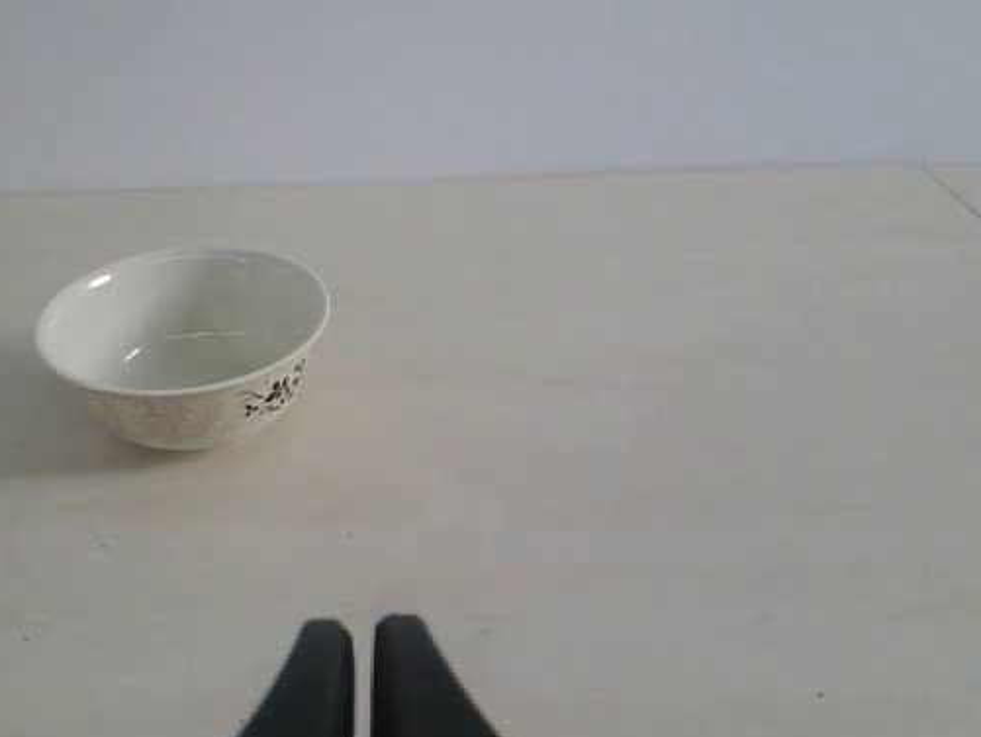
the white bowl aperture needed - 11.0 cm.
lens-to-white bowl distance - 47.2 cm.
